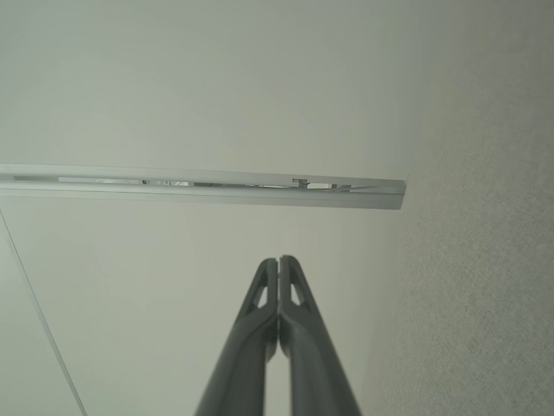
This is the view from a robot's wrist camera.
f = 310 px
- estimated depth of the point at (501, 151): 0.200m
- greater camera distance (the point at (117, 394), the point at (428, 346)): The point at (117, 394)
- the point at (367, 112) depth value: 0.656m
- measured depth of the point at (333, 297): 0.815m
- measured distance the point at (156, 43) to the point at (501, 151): 0.622m
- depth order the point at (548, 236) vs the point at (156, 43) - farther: The point at (156, 43)
